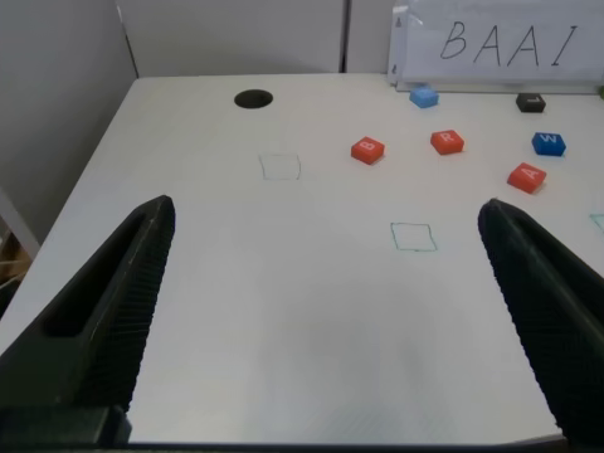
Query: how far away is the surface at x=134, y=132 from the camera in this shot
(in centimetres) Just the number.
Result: 55.4
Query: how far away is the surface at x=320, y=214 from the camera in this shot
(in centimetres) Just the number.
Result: 44.2
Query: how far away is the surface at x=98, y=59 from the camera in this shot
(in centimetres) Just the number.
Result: 65.0
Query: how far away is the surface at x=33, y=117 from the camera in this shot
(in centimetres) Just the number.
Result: 52.7
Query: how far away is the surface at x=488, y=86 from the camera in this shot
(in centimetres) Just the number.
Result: 62.7
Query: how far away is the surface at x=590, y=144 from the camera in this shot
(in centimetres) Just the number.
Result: 53.8
